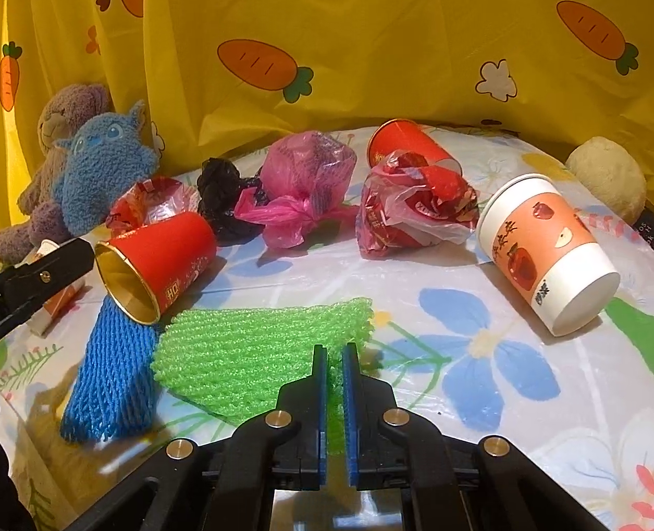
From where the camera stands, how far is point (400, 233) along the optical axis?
226 millimetres

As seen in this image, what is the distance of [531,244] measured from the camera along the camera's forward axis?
0.15m

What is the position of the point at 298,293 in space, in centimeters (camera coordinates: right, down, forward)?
(-2.0, 1.9, 22.4)

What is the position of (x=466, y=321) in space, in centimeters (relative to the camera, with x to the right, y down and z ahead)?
(8.3, 3.3, 17.7)

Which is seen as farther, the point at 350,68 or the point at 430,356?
the point at 350,68

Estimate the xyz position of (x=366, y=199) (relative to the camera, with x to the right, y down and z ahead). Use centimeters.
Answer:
(2.9, -4.9, 23.5)

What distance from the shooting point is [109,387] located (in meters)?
0.17

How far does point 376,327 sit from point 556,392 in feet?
0.36

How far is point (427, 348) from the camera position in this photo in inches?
6.59

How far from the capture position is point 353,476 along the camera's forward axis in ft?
0.21

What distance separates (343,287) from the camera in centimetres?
22.0

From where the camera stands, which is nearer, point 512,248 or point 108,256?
point 512,248

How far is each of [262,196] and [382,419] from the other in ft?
0.79

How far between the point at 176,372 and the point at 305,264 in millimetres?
130

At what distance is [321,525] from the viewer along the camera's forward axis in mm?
101

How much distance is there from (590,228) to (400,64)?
312 mm

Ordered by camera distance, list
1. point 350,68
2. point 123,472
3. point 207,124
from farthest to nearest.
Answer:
point 207,124 > point 350,68 > point 123,472

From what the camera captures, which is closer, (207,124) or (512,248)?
(512,248)

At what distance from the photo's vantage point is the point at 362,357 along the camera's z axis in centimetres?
17.0

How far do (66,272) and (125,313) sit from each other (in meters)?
0.11

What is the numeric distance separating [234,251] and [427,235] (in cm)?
16.9

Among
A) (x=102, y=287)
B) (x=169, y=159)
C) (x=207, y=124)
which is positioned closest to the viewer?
(x=102, y=287)

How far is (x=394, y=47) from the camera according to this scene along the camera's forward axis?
34.8cm
